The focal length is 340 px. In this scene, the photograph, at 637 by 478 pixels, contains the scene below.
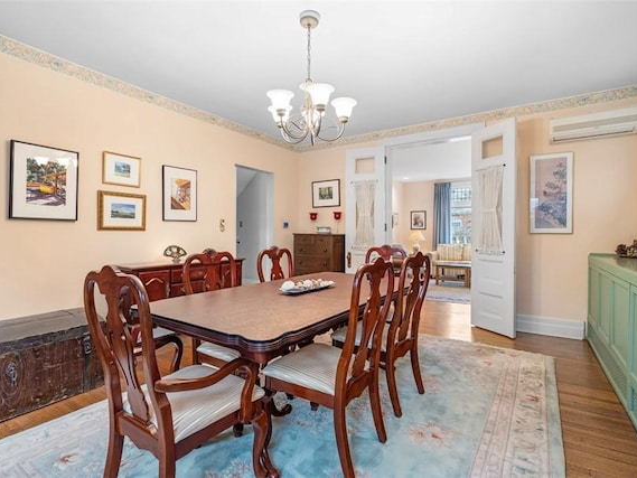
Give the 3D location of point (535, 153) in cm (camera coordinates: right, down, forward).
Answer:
(241, -95, 381)

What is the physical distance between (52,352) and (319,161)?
164 inches

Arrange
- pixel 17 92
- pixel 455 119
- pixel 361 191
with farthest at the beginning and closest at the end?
pixel 361 191 > pixel 455 119 > pixel 17 92

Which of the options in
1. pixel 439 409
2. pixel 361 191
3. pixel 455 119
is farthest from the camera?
pixel 361 191

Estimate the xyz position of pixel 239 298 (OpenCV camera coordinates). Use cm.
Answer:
(-48, 36, 206)

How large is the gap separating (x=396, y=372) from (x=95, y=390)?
7.26 ft

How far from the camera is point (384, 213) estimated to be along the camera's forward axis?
4819 mm

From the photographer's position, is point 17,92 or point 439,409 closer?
point 439,409

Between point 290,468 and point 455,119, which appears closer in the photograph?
point 290,468

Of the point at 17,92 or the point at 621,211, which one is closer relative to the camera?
the point at 17,92

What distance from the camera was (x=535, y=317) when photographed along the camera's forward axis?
3.85m

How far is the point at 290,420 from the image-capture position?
79.5 inches

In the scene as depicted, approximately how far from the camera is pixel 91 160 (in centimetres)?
304

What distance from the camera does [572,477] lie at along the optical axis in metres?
1.55

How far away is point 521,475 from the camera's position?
1.55 m

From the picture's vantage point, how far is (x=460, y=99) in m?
3.61

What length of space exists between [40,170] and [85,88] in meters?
0.83

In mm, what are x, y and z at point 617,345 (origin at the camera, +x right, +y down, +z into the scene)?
(2048, 728, 2347)

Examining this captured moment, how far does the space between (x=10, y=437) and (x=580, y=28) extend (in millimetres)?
4309

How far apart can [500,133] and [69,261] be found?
4364 mm

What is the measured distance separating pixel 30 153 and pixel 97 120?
64 centimetres

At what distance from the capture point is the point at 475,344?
11.0ft

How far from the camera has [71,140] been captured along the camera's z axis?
2.91 m
